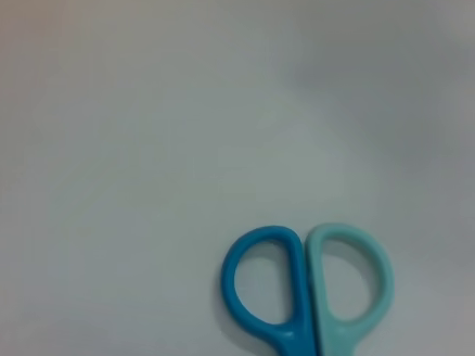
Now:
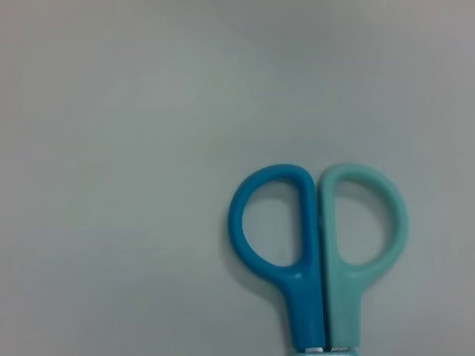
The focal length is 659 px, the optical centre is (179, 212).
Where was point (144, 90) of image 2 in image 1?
[208, 198]
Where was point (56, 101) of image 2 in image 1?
[124, 202]
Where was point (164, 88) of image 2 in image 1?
[227, 198]
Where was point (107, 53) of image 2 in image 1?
[176, 161]
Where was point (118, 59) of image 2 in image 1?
[186, 167]
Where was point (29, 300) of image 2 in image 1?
out of view
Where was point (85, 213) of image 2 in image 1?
[141, 313]
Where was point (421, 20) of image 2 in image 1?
out of view
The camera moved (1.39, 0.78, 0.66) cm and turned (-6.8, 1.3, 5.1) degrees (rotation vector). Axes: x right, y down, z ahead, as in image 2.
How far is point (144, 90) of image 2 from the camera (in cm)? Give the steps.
Same point in image 1: (208, 198)
Lens distortion: small
Without the rotation = (208, 198) rotated by (6.8, -1.3, -5.1) degrees = (188, 117)
Parallax in x = 188 - 144 = 44 px
Pixels from centre = 188 - 179 = 9 px
Depth = (focal length × move right - pixels from centre × move ahead) / parallax = (659 × 1.39 - 9 × 0.66) / 44 = (916.01 - 5.94) / 44 = 910.07 / 44 = 20.7 cm
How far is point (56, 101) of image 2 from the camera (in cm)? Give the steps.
Same point in image 1: (124, 202)
Lens distortion: small
Without the rotation = (124, 202) rotated by (6.8, -1.3, -5.1) degrees = (104, 129)
Parallax in x = 104 - 56 = 48 px
Pixels from centre = 104 - 179 = -75 px
Depth = (focal length × move right - pixels from centre × move ahead) / parallax = (659 × 1.39 - (-75) × 0.66) / 48 = (916.01 - (-49.5)) / 48 = 965.51 / 48 = 20.1 cm
